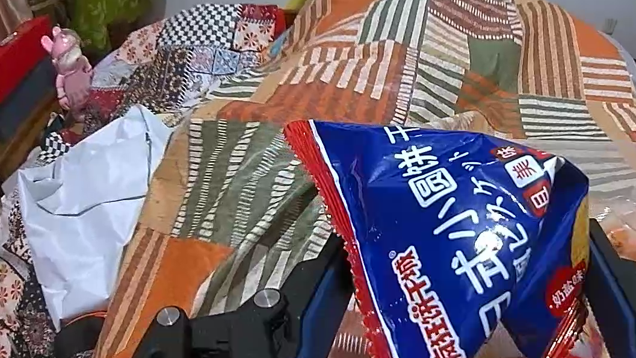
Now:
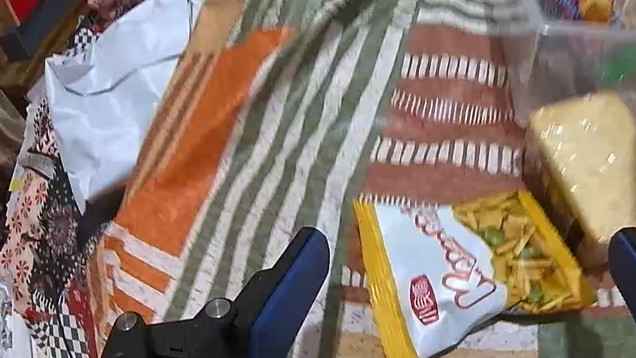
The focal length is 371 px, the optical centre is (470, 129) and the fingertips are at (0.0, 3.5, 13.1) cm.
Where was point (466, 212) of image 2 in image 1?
out of view
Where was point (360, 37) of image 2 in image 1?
[282, 260]
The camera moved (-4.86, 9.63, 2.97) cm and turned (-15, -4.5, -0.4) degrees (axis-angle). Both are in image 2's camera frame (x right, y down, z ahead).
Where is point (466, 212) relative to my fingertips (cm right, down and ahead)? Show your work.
Match in image 1: out of view, so can't triangulate
Estimated depth ~ 15.0 cm
Right of the camera = (x - centre x) * depth / focal length = (466 - 470) * 15.0 / 371 = -0.2 cm
Down from the camera = (y - centre y) * depth / focal length = (212 - 129) * 15.0 / 371 = 3.4 cm
Offset = (right, down, depth) - fingertips = (-0.2, 3.4, 15.0) - (0.0, 3.5, 13.1) = (-0.2, -0.1, 1.9) cm
If I closed now, would that point be between the fingertips? no
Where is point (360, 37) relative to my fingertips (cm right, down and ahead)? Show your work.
Match in image 1: (282, 260)
Lens distortion: too large to triangulate
Estimated depth ~ 24.7 cm
Right of the camera ~ -7.7 cm
Down from the camera ~ -6.5 cm
Offset = (right, down, depth) - fingertips = (-7.7, -6.5, 24.7) - (0.0, 3.5, 13.1) = (-7.7, -10.0, 11.6) cm
If I closed now, would that point be between the fingertips? no
